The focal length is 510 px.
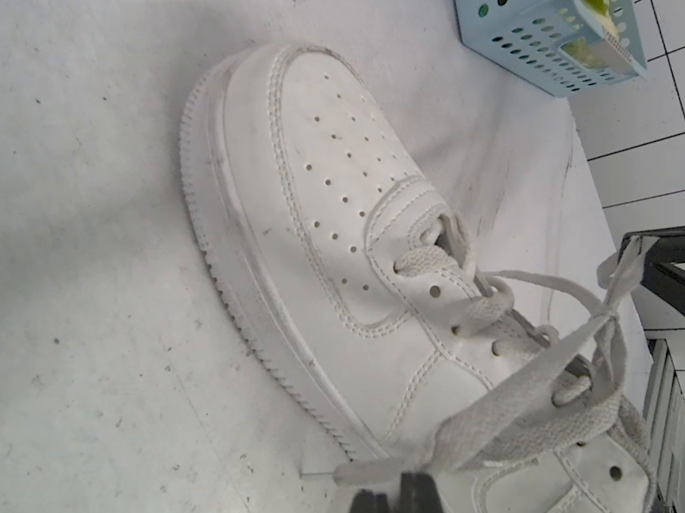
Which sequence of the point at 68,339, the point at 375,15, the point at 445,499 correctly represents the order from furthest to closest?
1. the point at 375,15
2. the point at 445,499
3. the point at 68,339

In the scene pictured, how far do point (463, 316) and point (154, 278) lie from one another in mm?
103

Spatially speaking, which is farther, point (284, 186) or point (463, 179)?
point (463, 179)

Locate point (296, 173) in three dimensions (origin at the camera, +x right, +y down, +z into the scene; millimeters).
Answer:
(-14, -25, 162)

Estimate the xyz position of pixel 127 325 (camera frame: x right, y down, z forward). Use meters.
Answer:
(-0.066, 0.020, 0.164)

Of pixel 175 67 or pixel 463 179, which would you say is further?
pixel 463 179

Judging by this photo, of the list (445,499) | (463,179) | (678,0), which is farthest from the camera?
(678,0)

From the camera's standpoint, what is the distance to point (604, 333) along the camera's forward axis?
17.7cm

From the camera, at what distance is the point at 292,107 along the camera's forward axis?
16.3 cm

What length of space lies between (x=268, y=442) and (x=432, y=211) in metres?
0.101

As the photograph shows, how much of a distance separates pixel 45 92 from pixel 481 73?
30.4 cm

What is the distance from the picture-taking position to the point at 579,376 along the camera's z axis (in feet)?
0.572

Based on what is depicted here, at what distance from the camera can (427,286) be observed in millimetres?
170

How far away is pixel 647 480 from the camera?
0.543 feet

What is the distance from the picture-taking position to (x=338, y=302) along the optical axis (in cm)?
16.9

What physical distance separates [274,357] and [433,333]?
0.190 feet

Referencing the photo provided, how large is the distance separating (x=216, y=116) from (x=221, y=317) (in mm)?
67

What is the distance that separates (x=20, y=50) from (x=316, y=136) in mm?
90

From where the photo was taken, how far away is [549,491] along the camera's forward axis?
0.169 m

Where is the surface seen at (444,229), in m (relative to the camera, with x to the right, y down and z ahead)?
(0.040, -0.010, 0.193)

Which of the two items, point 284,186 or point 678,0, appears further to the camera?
point 678,0

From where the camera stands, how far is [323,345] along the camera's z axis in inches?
6.87

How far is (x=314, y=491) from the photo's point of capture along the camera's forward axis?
0.682 feet
